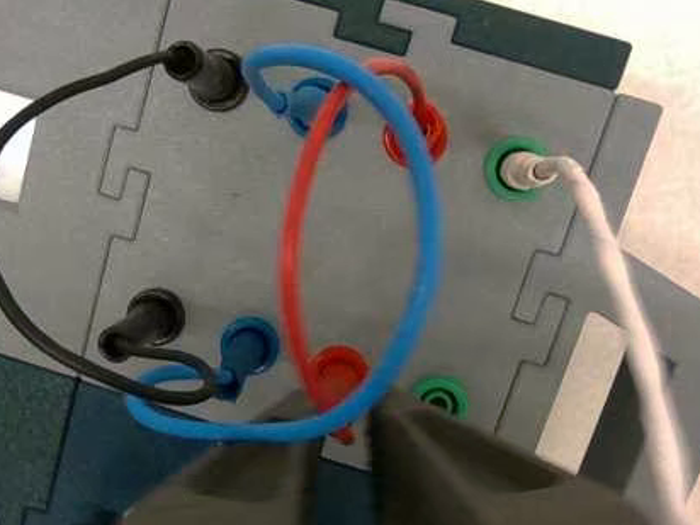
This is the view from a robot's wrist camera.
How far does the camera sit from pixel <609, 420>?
Depth: 0.186 m.
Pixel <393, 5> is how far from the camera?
About 0.159 m from the camera.
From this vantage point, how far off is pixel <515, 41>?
It's 0.160 m away.
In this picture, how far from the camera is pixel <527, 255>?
Its depth is about 0.165 m.
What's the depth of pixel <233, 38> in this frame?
That's 0.161 m.
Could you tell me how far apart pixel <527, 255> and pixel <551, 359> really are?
It comes to 0.025 m.
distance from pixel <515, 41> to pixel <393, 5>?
My estimate is 0.028 m.
